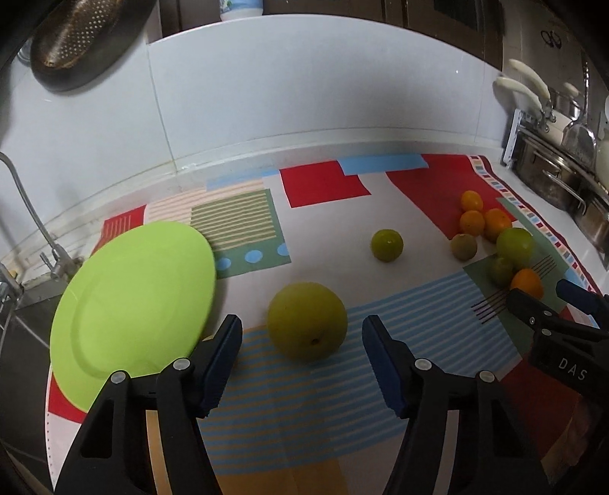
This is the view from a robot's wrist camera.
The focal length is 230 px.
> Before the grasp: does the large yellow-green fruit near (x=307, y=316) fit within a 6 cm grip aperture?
yes
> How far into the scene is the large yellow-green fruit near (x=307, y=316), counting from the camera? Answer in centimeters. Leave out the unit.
12.5
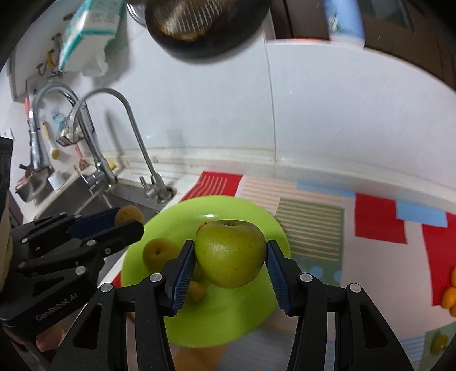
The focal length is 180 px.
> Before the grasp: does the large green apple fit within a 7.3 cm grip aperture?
yes
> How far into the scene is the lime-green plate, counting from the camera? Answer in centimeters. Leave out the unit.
15.0
